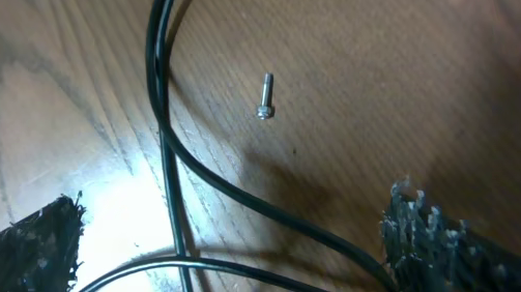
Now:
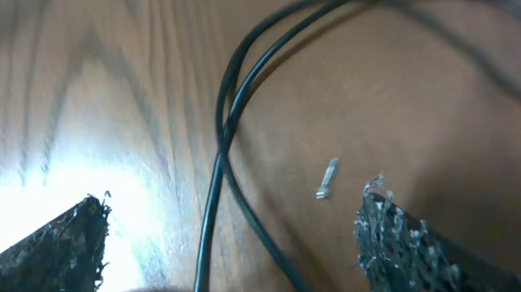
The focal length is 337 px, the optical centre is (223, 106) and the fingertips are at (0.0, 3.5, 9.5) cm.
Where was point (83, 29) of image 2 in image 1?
out of view
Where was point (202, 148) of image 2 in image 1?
[137, 111]
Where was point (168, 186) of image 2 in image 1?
[116, 160]
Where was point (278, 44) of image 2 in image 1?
out of view
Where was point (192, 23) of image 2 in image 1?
out of view
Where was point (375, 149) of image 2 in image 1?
[306, 50]
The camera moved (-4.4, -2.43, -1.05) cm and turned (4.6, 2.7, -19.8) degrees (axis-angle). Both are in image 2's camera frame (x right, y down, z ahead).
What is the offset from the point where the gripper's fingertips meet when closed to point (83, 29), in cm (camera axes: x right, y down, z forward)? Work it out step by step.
Same point in image 1: out of view, so can't triangulate
Depth ≈ 21.8 cm
Right of the camera = (x − centre x) × depth / focal length = (83 − 223) × 21.8 / 337 = -9.1 cm
Down from the camera = (y − centre y) × depth / focal length = (29 − 106) × 21.8 / 337 = -5.0 cm
From the fingertips = (right, down, depth) − fingertips = (-9.1, -5.0, 21.8) − (0.0, 3.5, 9.5) = (-9.1, -8.5, 12.3) cm
If I closed now, would that point be between the fingertips? no
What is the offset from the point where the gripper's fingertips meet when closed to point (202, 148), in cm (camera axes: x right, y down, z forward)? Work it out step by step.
Same point in image 1: (137, 111)
Lens distortion: small
Corrected for the turn = (137, 111) rotated by (-4.6, -2.7, 19.8) degrees = (119, 105)
Shift in x = 119 − 202 = -83 px
Pixels from centre = 119 − 223 = -104 px
Depth = (focal length × move right − pixels from centre × move ahead) / shift = (337 × (-4.4) − (-104) × (-1.05)) / (-83) = (-1482.8 − 109.2) / (-83) = -1592 / (-83) = 19.2 cm
Right of the camera = (x − centre x) × depth / focal length = (202 − 223) × 19.2 / 337 = -1.2 cm
Down from the camera = (y − centre y) × depth / focal length = (148 − 106) × 19.2 / 337 = 2.4 cm
From the fingertips = (right, down, depth) − fingertips = (-1.2, 2.4, 19.2) − (0.0, 3.5, 9.5) = (-1.2, -1.1, 9.7) cm
If I closed now, would that point be between the fingertips? no
